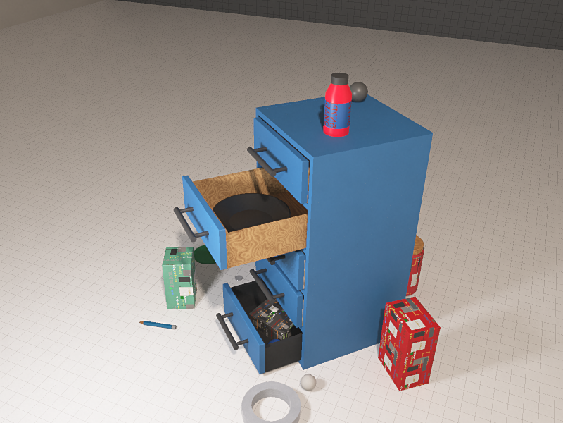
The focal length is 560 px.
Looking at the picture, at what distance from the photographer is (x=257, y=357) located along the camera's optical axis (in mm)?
1143

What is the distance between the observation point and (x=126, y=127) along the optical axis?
7.400ft

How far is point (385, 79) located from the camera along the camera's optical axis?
281.9cm

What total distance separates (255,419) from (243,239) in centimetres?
34.8

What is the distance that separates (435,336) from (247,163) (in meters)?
1.085

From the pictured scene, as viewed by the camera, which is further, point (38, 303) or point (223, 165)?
point (223, 165)

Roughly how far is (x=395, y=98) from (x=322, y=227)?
1.732 m

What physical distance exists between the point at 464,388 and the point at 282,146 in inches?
24.39

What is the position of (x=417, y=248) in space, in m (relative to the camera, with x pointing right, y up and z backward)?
(0.321, -0.087, -1.322)

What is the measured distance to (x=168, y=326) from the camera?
127.6 cm

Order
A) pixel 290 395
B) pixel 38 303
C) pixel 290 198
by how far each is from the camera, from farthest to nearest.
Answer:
pixel 38 303 → pixel 290 198 → pixel 290 395

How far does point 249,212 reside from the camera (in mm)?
1130

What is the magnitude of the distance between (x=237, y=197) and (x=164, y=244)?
1.630 feet

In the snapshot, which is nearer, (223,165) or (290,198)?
(290,198)

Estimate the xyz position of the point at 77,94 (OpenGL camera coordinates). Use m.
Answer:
(-0.933, 0.533, -2.571)

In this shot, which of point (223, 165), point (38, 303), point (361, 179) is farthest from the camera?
point (223, 165)

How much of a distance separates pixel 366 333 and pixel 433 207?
67.5 centimetres

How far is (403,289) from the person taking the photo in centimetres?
119.6

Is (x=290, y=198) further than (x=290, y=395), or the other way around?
(x=290, y=198)

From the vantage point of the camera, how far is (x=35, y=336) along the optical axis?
125.5cm

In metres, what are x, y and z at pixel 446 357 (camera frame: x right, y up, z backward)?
(0.358, -0.316, -1.217)

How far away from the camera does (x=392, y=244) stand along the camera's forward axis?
1.111 metres

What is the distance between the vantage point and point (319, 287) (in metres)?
1.081
